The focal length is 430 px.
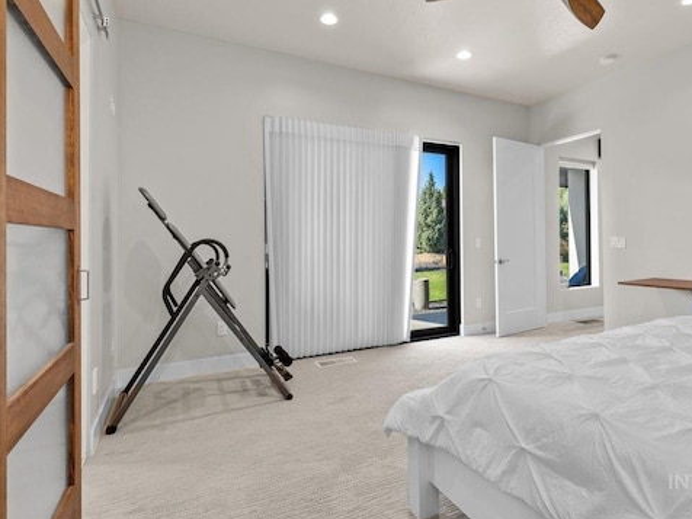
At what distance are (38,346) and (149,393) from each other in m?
2.27

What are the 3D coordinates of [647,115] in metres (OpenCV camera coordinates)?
(3.03, -1.44, 4.00)

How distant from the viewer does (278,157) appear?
159 inches

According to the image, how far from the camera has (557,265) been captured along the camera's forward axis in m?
5.81

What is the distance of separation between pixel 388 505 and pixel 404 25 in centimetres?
344

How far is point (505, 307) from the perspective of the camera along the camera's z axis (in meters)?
4.99

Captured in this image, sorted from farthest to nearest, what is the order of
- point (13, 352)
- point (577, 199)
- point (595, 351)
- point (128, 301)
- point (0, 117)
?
1. point (577, 199)
2. point (128, 301)
3. point (595, 351)
4. point (13, 352)
5. point (0, 117)

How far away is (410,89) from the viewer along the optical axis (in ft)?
15.5

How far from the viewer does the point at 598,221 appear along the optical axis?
250 inches

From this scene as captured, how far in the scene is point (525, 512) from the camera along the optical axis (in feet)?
4.00

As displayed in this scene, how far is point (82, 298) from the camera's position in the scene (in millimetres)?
1750

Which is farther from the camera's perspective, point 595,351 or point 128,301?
point 128,301

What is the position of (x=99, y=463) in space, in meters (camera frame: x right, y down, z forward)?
(-1.27, 1.06, 2.37)

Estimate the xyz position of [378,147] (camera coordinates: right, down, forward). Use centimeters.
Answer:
(36, -119, 447)

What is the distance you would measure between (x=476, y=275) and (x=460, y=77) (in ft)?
7.53

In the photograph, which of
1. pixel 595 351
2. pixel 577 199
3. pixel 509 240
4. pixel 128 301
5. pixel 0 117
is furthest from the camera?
pixel 577 199

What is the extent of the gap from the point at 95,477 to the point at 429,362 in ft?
8.80

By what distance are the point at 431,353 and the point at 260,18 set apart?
11.1ft

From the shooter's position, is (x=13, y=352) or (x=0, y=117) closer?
(x=0, y=117)

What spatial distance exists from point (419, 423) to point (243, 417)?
1631mm

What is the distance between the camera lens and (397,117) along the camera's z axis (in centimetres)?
464

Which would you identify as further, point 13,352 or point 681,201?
point 681,201

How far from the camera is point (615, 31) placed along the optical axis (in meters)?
3.47
